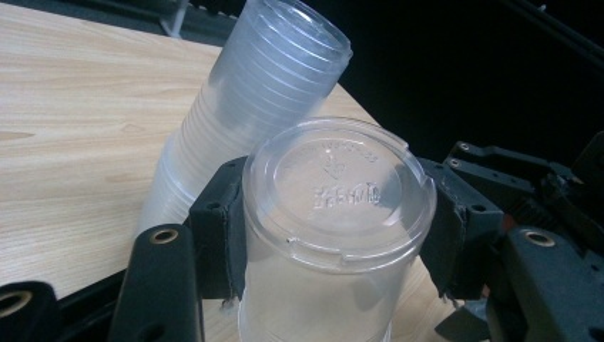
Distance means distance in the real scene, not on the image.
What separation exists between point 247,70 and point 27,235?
0.176m

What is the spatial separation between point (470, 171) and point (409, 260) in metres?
0.109

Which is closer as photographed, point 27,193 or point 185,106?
point 27,193

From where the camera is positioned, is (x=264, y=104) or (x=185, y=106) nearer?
(x=264, y=104)

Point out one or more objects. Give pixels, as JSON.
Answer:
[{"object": "single clear cup", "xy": [339, 193]}]

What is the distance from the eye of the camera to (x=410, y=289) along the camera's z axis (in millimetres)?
335

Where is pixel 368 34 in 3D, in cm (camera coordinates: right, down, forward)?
(26.1, -54.0, 121.8)

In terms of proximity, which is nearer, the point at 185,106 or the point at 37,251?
the point at 37,251

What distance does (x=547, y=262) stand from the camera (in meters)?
0.060

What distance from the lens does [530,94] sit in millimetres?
896

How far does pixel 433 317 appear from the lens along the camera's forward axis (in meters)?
0.323

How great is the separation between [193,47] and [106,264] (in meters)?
0.367

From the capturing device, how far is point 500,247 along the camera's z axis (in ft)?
0.235

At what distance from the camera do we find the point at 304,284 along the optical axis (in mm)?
83

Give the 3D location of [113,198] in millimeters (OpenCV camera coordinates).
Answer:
(-142, 21, 231)

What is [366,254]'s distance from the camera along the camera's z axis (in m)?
0.077

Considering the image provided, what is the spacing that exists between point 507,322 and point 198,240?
7.1 cm

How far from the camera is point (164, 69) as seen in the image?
1.268 ft
